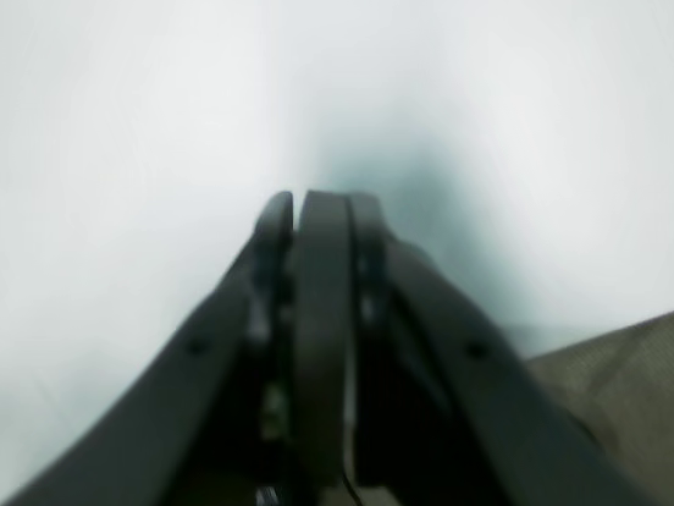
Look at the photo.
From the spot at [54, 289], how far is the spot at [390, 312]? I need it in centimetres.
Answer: ~9.9 centimeters
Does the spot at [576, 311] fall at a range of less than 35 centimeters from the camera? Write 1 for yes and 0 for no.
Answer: 1
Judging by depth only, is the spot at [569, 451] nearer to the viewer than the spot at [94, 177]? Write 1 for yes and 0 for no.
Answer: 1
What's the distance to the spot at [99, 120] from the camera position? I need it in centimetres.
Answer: ~15.0 centimeters
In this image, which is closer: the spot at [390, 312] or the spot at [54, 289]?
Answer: the spot at [390, 312]
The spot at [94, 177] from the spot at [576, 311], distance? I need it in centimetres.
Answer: ~11.1 centimeters
